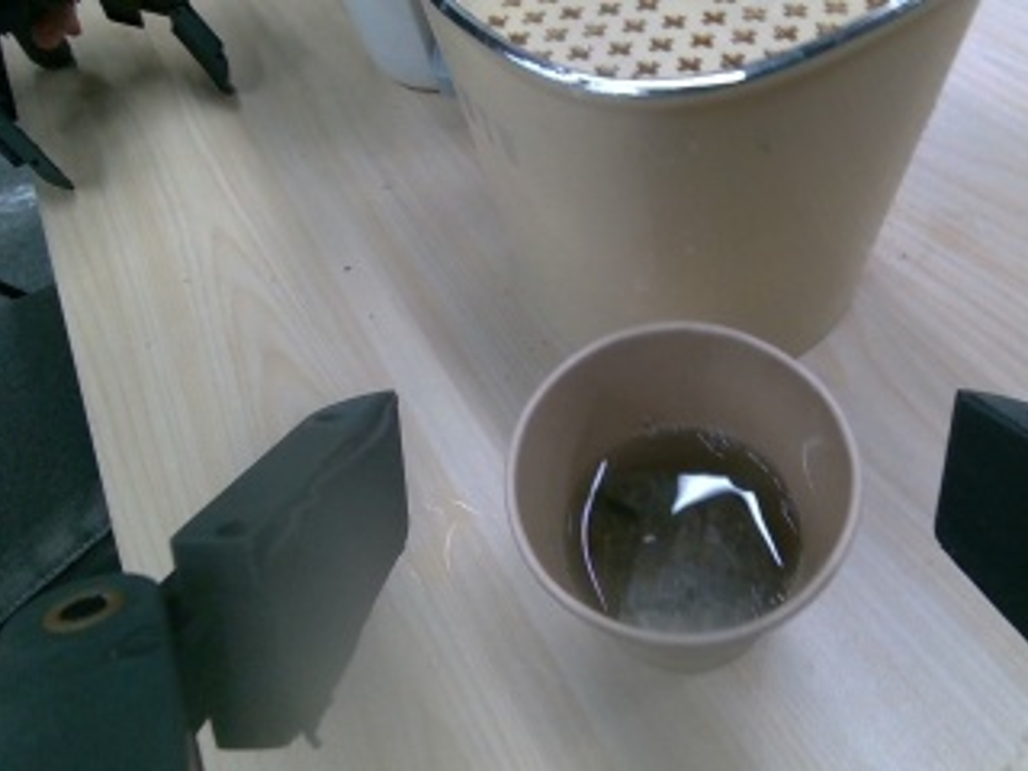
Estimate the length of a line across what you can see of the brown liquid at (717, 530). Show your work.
Actual size ~ 5.8 cm
Endpoints: (570, 530), (798, 530)
Size in the image = 798 - 570 = 228 px
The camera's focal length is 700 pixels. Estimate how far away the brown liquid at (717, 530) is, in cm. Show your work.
Distance = focal length * actual size / size in the image = 700 * 5.8 / 228 = 17.8 cm
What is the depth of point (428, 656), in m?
0.209
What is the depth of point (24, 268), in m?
1.310
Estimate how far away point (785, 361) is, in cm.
15.6
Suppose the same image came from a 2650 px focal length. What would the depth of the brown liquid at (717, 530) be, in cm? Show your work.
Distance = focal length * actual size / size in the image = 2650 * 5.8 / 228 = 67.4 cm
